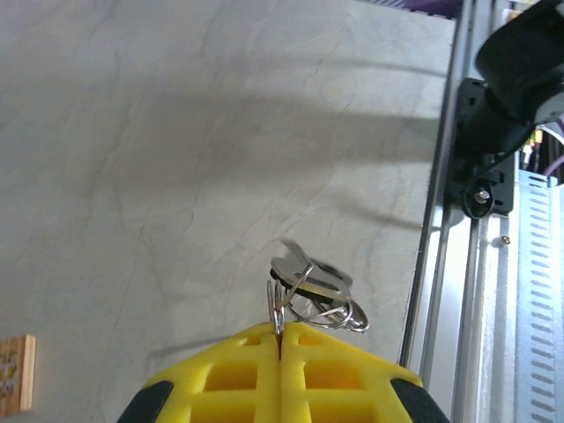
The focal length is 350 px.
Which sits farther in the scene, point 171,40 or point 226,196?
point 171,40

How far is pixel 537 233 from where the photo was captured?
0.364 m

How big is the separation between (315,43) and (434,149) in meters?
0.237

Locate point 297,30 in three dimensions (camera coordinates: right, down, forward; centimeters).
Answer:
(3.1, -27.6, 52.1)

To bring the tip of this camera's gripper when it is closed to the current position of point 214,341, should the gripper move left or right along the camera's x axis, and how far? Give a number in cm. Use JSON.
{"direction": "left", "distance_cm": 5.7}

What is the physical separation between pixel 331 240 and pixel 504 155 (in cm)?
21.5

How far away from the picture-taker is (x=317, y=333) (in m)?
0.083

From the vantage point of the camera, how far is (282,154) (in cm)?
41.1

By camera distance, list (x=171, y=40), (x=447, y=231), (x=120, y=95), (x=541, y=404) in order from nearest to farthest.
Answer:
(x=541, y=404) < (x=447, y=231) < (x=120, y=95) < (x=171, y=40)

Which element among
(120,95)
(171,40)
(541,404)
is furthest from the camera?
(171,40)

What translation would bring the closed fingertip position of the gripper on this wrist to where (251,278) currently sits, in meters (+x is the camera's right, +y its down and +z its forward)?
(-0.026, 0.029, 0.247)

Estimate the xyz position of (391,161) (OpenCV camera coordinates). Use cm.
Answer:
(13.5, -6.0, 40.7)

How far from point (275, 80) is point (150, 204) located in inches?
9.33

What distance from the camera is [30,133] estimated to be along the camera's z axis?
1.393 ft

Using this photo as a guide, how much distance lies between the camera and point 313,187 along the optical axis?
15.33 inches

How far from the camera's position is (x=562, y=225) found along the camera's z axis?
36.8 cm

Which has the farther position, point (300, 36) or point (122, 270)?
point (300, 36)

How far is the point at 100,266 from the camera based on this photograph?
34.4 cm

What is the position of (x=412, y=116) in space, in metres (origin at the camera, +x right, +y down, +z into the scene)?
(0.174, -0.123, 0.441)

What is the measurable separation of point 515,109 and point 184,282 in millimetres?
351

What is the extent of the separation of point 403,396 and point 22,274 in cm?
39.3

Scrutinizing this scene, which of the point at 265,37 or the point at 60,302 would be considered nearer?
the point at 60,302

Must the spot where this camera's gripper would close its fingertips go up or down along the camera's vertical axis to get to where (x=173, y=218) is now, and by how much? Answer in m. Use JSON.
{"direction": "up", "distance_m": 0.030}

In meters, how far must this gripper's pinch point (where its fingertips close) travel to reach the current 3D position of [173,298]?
0.262

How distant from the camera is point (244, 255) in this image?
0.351m

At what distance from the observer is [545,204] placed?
380 millimetres

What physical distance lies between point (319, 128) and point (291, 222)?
13.6 cm
